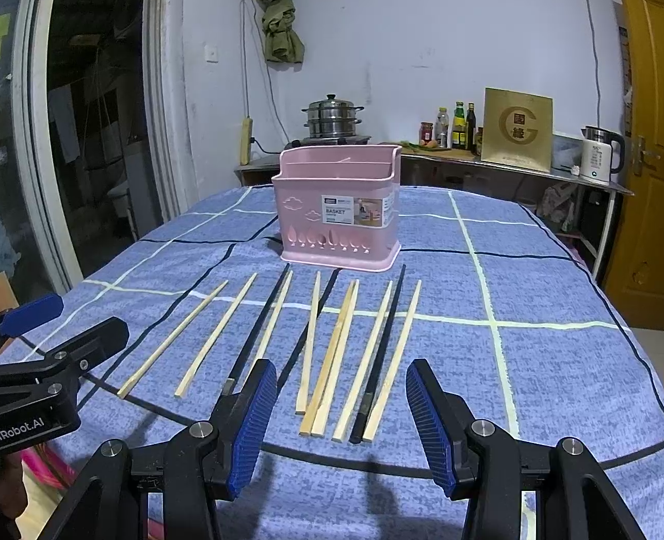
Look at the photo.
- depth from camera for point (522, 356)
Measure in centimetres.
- 22.4 centimetres from the camera.
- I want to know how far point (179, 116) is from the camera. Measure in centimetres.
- It's about 112.4 centimetres away.
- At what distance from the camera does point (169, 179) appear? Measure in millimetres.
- Roughly 1242 millimetres.
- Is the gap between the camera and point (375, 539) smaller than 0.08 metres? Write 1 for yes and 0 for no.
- 0
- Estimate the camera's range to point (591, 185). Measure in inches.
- About 36.2 inches.
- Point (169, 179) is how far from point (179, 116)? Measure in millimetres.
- Looks like 285 millimetres.
